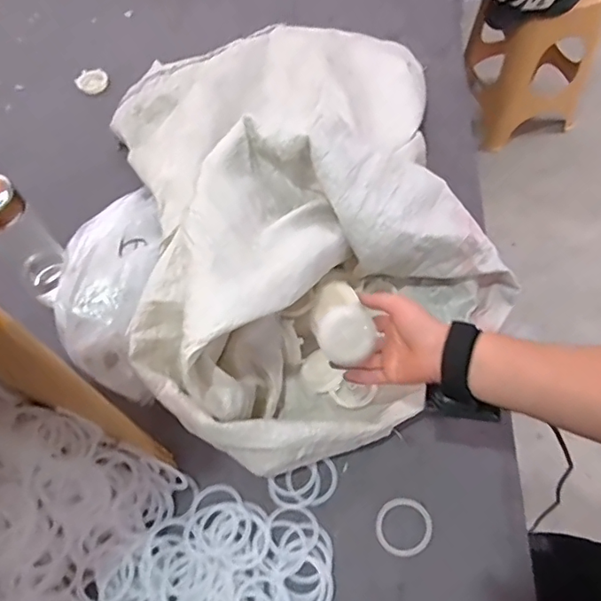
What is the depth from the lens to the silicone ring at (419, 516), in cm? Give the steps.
Edge pixels: (405, 497), (405, 558)
Real size parallel to the image plane ~ 6.5 cm
Size in pixels = 558 - 497 = 61 px
Focal length ~ 510 px
Distance = focal length * real size / size in pixels = 510 * 6.5 / 61 = 54.3 cm
